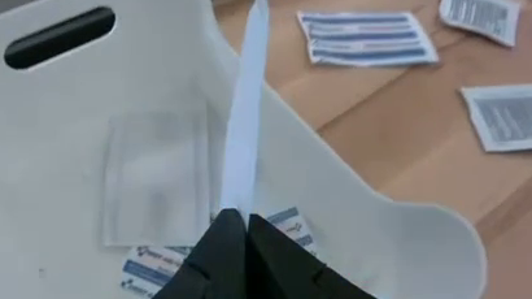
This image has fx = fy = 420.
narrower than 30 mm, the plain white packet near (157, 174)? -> no
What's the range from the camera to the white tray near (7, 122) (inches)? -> Close to 8.5 in.
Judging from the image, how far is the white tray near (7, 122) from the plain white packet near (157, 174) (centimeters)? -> approx 8.1 cm
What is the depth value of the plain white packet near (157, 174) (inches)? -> Roughly 8.9 in from the viewpoint.
